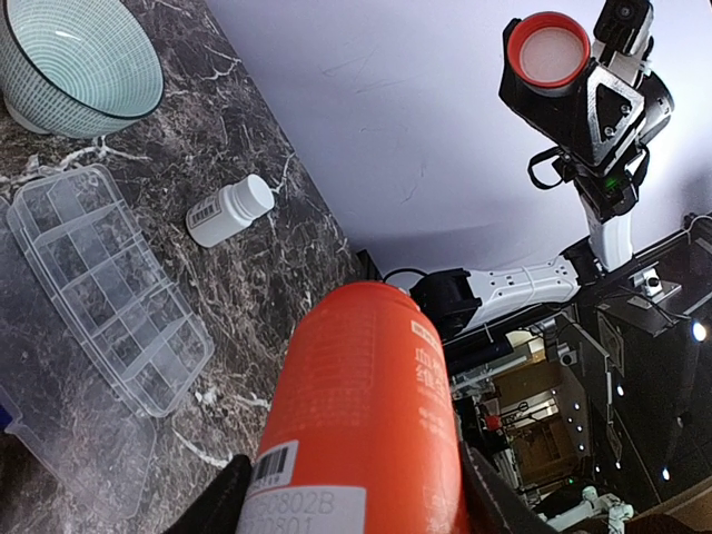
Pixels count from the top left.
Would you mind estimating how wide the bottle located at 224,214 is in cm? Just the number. 3.1
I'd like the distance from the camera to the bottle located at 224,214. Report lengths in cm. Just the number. 24.9
